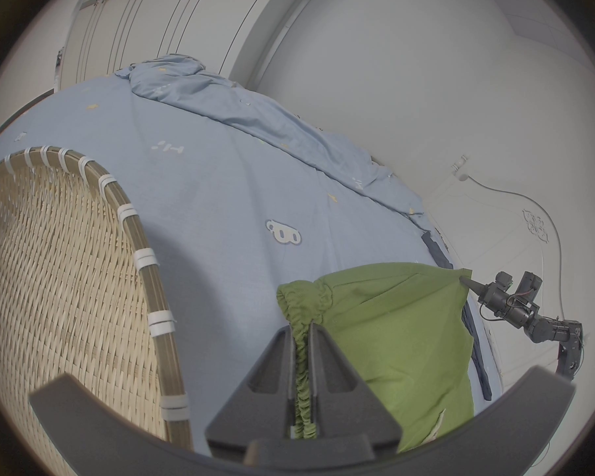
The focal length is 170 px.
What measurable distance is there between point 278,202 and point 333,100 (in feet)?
4.445

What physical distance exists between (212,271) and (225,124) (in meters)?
0.371

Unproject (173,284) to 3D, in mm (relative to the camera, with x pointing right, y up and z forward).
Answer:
(-100, -38, 117)

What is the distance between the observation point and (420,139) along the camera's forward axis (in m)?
1.285

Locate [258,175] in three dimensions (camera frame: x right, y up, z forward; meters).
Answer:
(-0.066, 0.105, 0.272)

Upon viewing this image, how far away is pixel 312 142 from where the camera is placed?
0.447 meters

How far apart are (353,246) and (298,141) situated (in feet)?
1.061

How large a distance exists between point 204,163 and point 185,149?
0.048 metres

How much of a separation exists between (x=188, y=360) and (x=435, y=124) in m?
2.093

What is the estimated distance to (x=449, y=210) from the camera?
92.6cm

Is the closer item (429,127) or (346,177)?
(346,177)

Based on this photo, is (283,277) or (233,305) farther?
(283,277)

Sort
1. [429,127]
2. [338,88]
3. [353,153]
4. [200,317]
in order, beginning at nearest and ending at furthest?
1. [200,317]
2. [353,153]
3. [338,88]
4. [429,127]

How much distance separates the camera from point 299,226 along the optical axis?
245 mm

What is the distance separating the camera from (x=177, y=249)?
13.5cm

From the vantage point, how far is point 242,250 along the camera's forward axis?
0.171 meters

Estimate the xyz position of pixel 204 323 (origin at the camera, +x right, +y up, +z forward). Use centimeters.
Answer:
(-7.2, -6.5, 11.2)

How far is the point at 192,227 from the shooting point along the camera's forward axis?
15.6cm

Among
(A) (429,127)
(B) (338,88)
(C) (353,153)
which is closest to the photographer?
(C) (353,153)

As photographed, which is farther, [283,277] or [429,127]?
[429,127]

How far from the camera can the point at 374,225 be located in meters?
0.400

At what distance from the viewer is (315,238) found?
247 millimetres

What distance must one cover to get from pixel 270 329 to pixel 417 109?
1.862 meters
